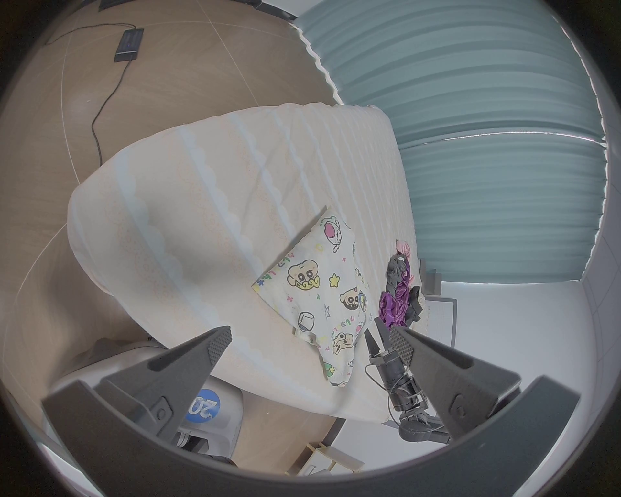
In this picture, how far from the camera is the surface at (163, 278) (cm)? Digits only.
11.9
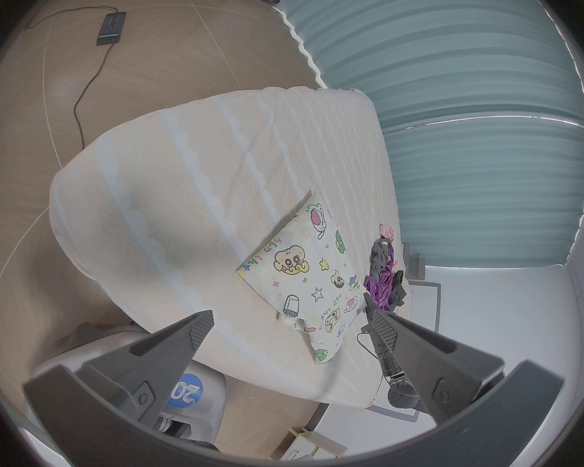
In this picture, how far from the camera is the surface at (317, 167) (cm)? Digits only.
33.4
